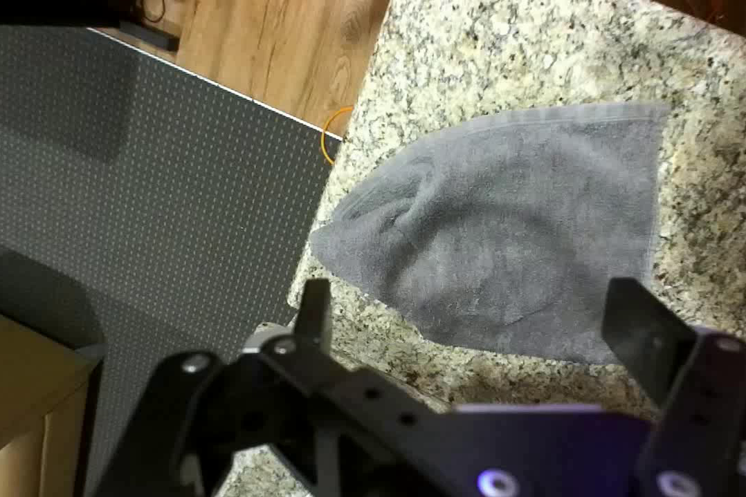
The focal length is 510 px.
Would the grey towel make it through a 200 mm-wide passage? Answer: No.
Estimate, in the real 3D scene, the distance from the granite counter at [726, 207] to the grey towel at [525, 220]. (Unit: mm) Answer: 207 mm.
